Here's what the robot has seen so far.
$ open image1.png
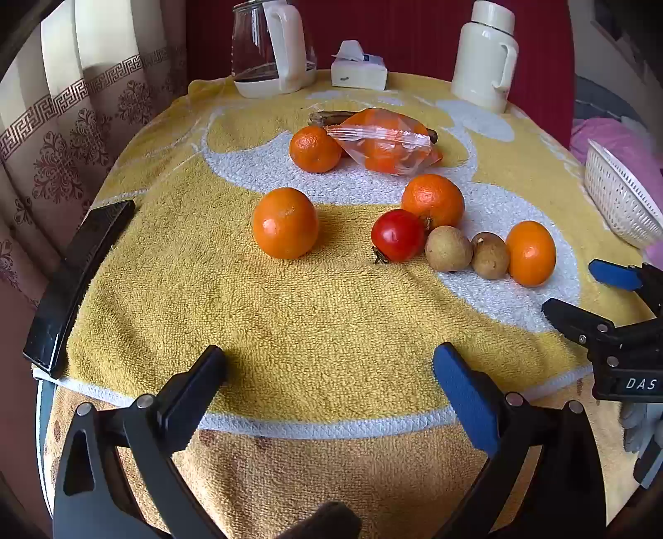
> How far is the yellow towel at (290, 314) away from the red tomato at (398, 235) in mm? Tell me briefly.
Somewhere around 67mm.
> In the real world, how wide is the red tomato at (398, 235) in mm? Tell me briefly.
Best guess: 30mm.
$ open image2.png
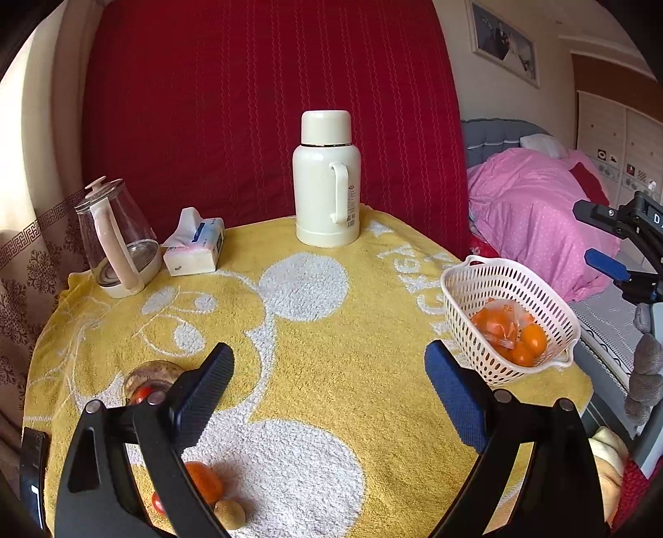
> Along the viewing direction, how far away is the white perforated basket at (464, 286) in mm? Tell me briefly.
Estimated at 291mm.
